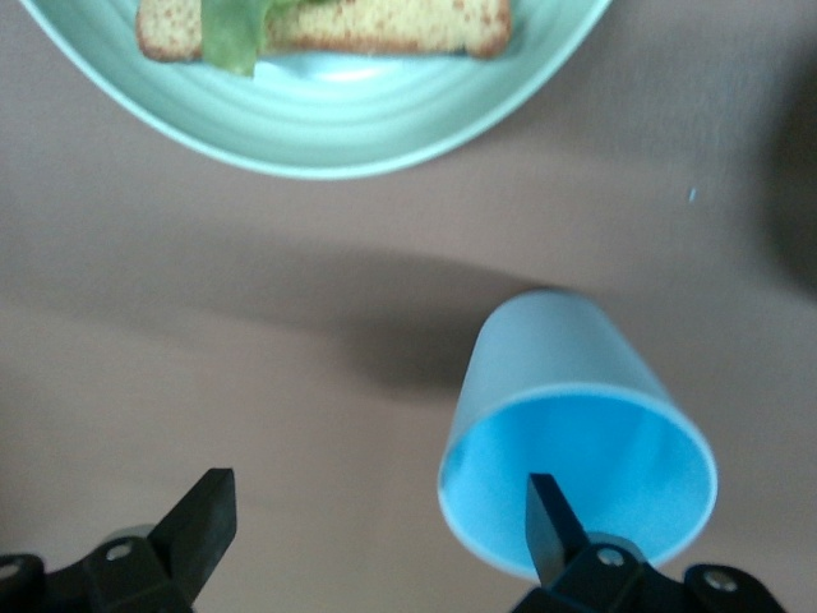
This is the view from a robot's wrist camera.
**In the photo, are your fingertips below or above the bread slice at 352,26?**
below

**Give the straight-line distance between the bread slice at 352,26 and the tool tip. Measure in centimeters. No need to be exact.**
roughly 15 cm

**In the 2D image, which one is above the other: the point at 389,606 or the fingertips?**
the fingertips

